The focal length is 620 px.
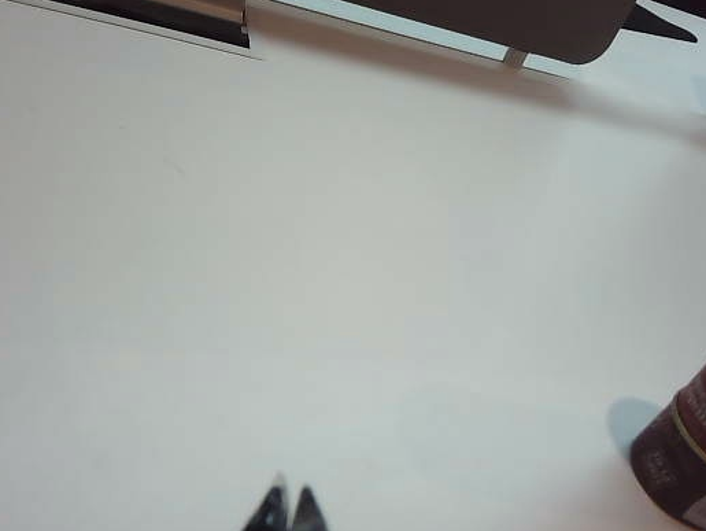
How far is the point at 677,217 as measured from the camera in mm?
532

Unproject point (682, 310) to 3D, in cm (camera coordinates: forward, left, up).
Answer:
(41.5, -21.8, -3.0)

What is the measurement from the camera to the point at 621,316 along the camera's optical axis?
387 mm

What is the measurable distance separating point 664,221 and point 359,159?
268mm

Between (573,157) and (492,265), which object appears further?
(573,157)

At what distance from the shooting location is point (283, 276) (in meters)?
0.32

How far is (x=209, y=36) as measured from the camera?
0.52m

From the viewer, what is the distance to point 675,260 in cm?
47.0

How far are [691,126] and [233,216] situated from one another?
651 mm

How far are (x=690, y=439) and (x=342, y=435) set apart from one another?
0.477ft

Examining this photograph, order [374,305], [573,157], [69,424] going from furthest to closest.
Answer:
[573,157] → [374,305] → [69,424]

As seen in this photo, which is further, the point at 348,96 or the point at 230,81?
the point at 348,96

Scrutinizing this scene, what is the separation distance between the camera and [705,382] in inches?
10.30

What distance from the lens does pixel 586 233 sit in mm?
456

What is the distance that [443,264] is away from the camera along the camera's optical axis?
1.213 ft

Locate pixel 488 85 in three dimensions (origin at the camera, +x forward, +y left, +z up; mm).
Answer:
(645, -140, 186)

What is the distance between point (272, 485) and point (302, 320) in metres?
0.09

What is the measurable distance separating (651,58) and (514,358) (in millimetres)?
847

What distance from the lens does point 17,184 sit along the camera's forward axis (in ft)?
1.01

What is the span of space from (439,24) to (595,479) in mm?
522

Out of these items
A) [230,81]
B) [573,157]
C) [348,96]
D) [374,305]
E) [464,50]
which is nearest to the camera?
[374,305]

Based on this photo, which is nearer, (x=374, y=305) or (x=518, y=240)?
(x=374, y=305)

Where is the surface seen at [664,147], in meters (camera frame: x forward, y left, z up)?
(0.666, -0.331, 0.126)
